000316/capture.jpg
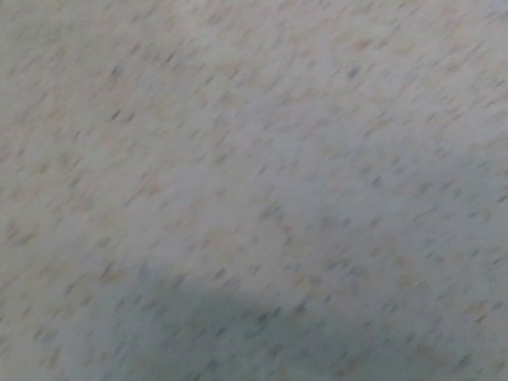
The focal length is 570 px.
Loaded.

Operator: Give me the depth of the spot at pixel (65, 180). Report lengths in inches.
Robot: 8.9 in.
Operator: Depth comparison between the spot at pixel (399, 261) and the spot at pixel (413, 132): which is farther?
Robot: The spot at pixel (413, 132).
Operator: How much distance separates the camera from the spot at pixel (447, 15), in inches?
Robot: 10.3 in.
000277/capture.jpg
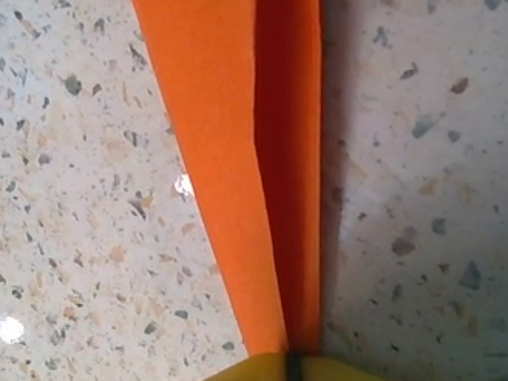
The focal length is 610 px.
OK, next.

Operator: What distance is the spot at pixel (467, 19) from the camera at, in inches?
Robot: 2.8 in.
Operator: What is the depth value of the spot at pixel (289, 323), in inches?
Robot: 3.6 in.
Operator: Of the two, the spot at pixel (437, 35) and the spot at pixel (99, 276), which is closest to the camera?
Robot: The spot at pixel (437, 35).
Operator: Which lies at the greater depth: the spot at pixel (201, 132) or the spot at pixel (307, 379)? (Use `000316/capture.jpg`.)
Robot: The spot at pixel (201, 132).
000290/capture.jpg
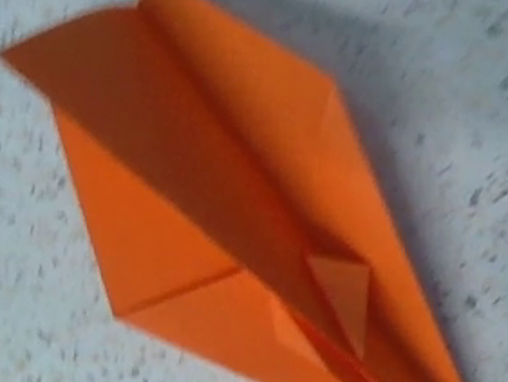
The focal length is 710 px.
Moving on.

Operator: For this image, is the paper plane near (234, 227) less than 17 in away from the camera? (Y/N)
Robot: Y.
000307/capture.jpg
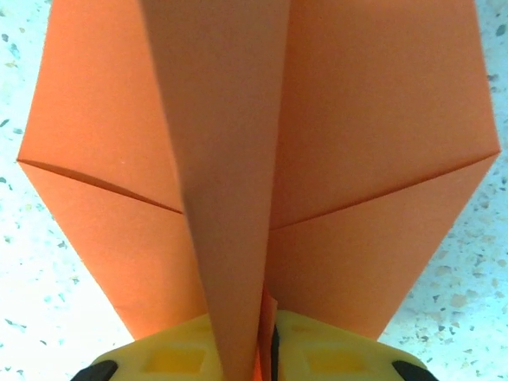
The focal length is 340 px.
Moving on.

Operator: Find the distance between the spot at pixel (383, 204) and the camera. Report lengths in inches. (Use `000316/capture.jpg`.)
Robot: 8.2 in.
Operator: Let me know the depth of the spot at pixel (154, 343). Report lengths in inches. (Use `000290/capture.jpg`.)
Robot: 9.8 in.
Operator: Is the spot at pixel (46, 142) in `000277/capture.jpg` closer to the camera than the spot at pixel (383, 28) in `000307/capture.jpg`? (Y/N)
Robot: N.
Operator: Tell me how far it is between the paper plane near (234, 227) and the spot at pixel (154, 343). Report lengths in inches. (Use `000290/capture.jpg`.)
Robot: 2.6 in.
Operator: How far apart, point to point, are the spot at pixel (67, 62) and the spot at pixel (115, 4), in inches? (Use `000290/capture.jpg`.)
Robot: 2.4 in.
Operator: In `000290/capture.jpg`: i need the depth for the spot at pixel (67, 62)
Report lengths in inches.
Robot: 8.3 in.
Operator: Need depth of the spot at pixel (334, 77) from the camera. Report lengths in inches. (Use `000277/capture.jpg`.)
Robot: 3.2 in.
